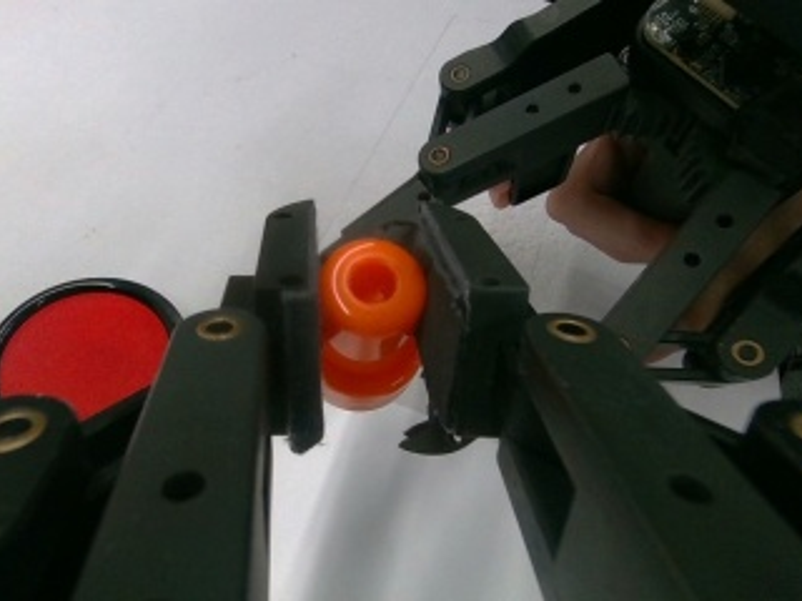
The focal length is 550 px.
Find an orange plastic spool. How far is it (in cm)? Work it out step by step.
Pixel: (374, 286)
Edge pixels: (373, 241), (373, 406)
Span in pixels = 406 − 241 = 165 px
Physical span ≈ 3.3 cm
Distance from the camera = focal length × physical span ÷ span in pixels = 550 × 3.3 ÷ 165 = 11.0 cm
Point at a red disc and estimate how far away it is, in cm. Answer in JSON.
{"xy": [83, 354], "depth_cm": 18.3}
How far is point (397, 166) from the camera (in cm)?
27.3
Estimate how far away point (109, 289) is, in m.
0.198
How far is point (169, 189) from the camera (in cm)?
24.7
